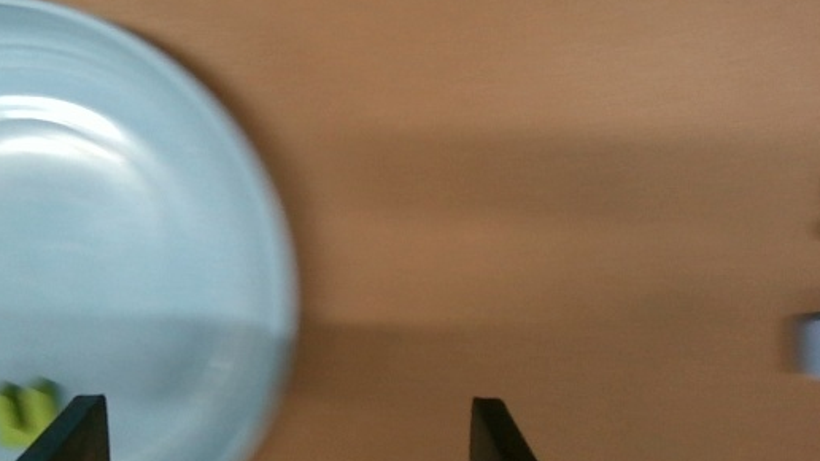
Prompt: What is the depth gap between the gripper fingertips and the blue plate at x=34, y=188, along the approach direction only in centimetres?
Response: 6.5 cm

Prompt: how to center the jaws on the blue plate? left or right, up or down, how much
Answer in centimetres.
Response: 9.7 cm left, then 6.1 cm up

